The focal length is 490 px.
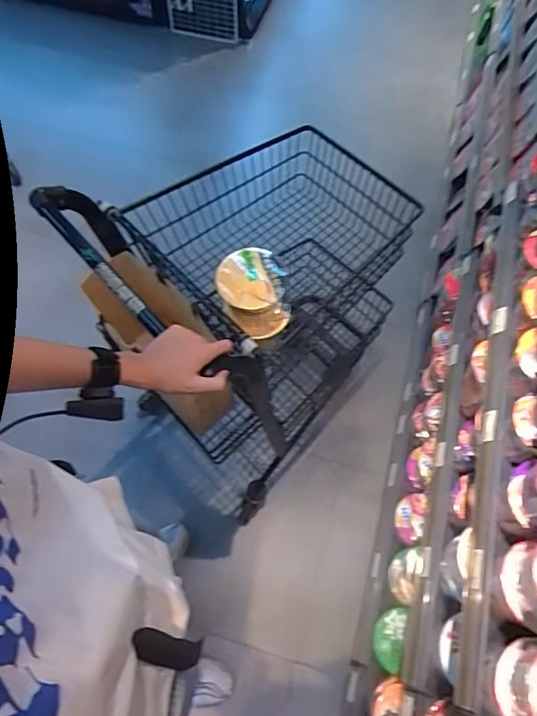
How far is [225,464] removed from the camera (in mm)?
1666

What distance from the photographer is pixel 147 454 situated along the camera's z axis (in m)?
1.624

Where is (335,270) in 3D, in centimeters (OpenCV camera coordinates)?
(17.7, -23.2, 128.9)

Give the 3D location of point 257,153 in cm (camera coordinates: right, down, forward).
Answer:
(-2.4, -46.7, 111.6)

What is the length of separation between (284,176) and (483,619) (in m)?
1.037

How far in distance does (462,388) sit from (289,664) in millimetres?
898

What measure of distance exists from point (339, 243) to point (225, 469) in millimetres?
858

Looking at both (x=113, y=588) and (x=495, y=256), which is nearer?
(x=113, y=588)

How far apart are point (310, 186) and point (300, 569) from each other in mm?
1117

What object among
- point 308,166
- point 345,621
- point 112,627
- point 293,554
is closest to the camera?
point 112,627

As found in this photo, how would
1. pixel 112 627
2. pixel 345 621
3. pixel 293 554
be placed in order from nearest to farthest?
pixel 112 627, pixel 345 621, pixel 293 554

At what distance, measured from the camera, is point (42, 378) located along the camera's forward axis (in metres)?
0.597

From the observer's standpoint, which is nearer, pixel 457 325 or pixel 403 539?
pixel 403 539

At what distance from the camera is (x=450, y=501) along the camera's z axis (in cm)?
114.3

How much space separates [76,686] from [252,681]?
1240mm

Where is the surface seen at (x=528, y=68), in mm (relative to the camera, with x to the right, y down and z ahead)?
(821, -913, 1543)

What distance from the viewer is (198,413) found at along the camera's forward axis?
1.002m

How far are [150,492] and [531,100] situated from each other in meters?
1.697

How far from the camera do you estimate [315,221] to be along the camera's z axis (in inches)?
50.14

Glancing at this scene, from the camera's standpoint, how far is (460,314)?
1485 millimetres

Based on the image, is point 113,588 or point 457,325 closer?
point 113,588

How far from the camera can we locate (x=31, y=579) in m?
0.365

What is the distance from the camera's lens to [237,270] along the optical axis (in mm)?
941
